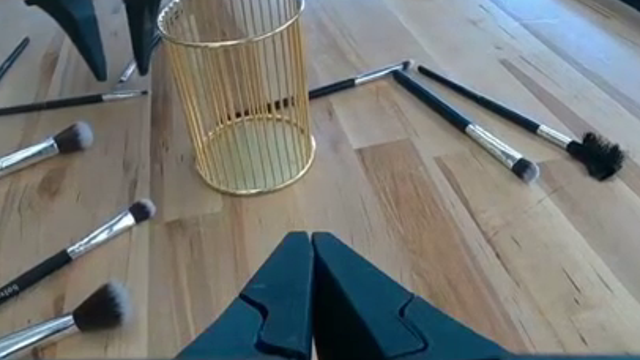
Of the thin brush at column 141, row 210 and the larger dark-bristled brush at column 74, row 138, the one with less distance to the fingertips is the thin brush.
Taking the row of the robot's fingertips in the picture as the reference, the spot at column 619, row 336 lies below it.
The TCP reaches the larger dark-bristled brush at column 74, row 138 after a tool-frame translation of 14.7 cm to the left, 5.4 cm down and 25.1 cm forward.
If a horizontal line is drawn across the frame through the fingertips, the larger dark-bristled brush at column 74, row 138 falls above it.
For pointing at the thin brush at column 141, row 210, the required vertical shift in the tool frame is down.
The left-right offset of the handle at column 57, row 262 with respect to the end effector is 12.6 cm to the left.
